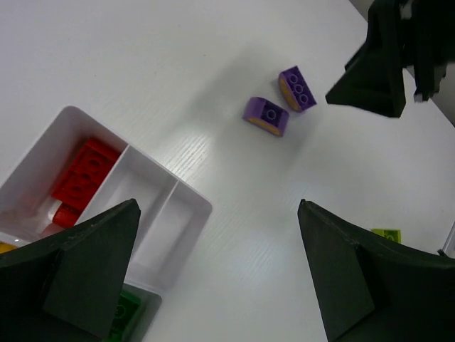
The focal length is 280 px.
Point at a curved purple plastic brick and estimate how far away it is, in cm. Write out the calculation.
Pixel: (299, 92)
Edge pixels: (285, 70), (305, 109)
Apparent span = √((305 - 285)² + (109 - 70)²) = 44 px
Physical span ≈ 6.3 cm
Distance from the camera = focal length × physical span / apparent span = 280 × 6.3 / 44 = 40.1 cm
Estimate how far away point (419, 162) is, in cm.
48.9
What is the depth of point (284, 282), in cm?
36.9
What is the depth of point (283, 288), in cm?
36.8
